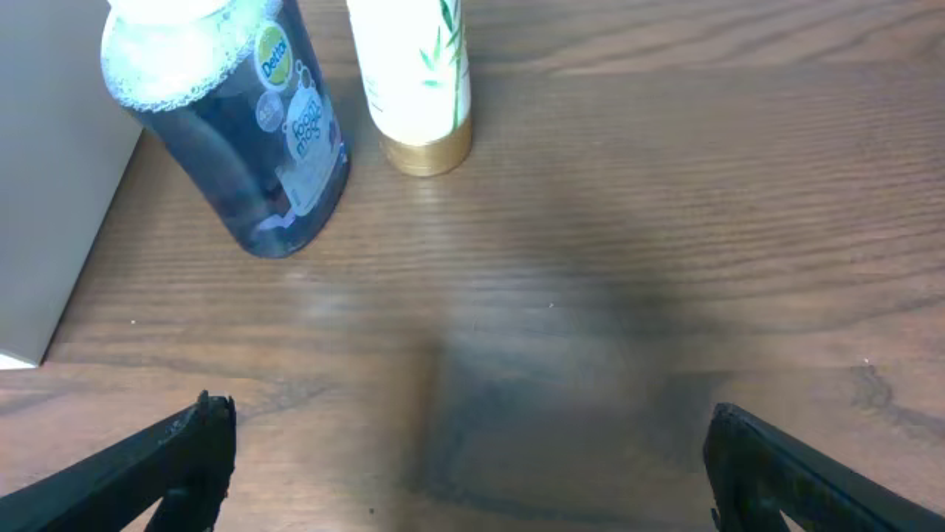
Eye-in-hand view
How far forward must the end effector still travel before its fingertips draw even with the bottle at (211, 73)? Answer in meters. 0.090 meters
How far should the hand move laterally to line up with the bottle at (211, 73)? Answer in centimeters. 8.2 centimeters to the left
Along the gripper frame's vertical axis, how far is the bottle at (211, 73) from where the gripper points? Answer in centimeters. 6.4 centimeters up
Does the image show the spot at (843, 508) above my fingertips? no
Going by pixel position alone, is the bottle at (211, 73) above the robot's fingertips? yes
